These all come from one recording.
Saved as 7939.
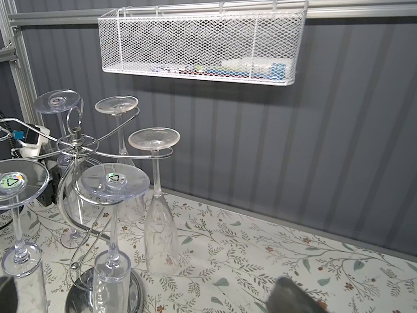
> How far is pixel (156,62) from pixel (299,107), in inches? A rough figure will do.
12 in
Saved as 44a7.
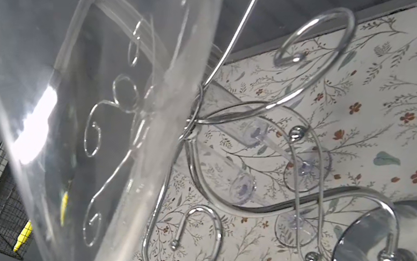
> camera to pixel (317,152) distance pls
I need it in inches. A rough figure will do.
24 in
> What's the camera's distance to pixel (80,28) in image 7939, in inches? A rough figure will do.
26 in
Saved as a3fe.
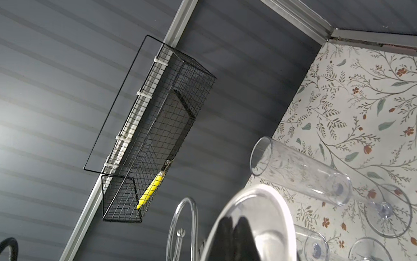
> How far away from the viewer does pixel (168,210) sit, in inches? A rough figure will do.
32 in
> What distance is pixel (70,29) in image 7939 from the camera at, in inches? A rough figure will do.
26 in
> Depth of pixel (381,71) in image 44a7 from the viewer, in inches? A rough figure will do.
25 in
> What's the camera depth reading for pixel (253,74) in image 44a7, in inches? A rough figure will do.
33 in
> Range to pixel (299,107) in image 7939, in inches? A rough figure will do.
24 in
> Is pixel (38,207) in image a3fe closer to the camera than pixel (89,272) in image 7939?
no
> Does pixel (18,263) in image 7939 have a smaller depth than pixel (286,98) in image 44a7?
yes
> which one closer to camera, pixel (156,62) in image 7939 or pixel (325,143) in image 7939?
pixel (156,62) in image 7939
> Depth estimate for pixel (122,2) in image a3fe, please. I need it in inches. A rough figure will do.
22 in
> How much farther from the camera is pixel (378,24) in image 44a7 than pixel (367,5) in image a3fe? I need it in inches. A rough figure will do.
10 in
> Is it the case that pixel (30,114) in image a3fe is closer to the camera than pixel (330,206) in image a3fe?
no
